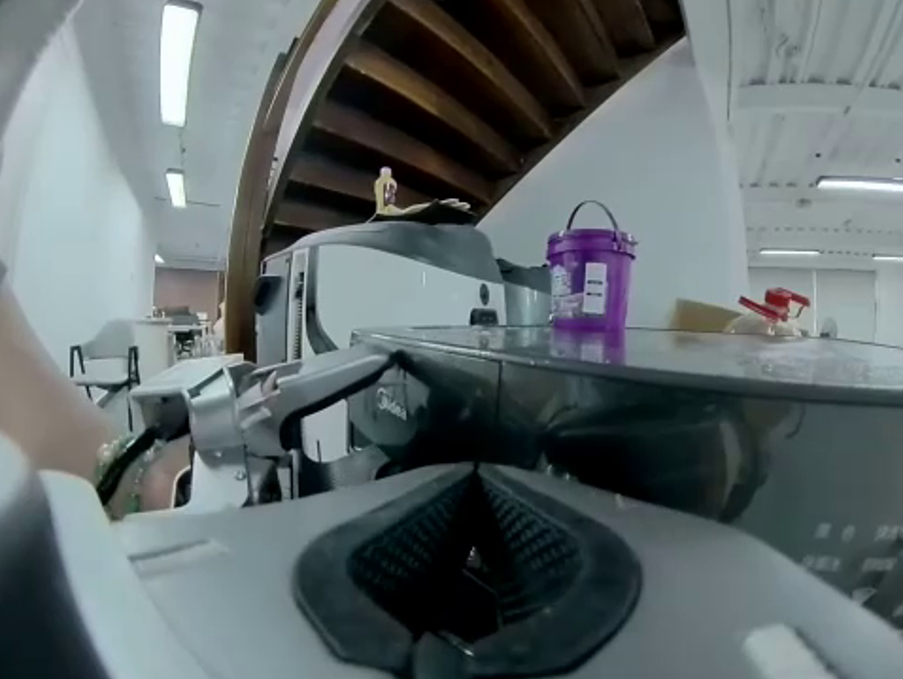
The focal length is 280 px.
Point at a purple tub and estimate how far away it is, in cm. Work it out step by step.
Location: (590, 260)
Endpoints: (549, 264), (630, 268)
Apparent size = √((630 − 549)² + (268 − 264)²) = 81 px
Physical size ≈ 14.2 cm
Distance from the camera = focal length × physical size ÷ apparent size = 280 × 14.2 ÷ 81 = 49.1 cm
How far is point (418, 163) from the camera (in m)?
1.343
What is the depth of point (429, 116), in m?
1.139
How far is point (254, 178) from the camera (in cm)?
112.8
